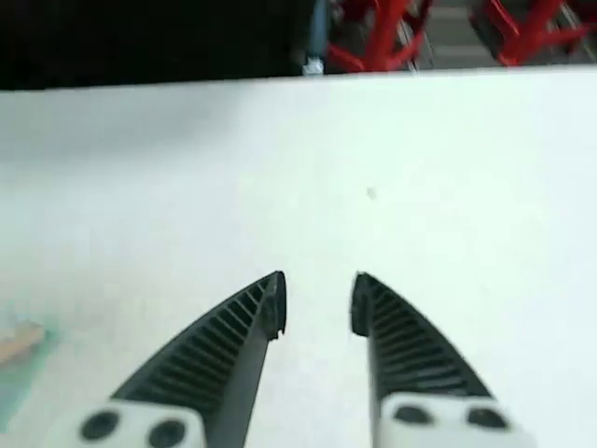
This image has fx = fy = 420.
Between point (319, 240) and point (577, 168), the one that comes first in depth is point (319, 240).
Between point (50, 395) and point (139, 257), the one that comes first in depth is point (50, 395).
Between point (572, 96) and point (189, 240), the one that comes first in depth is point (189, 240).
From where the picture was taken, point (309, 259) is about 397 millimeters away.
Between point (577, 168) and point (50, 395), the distance is 560 millimeters.
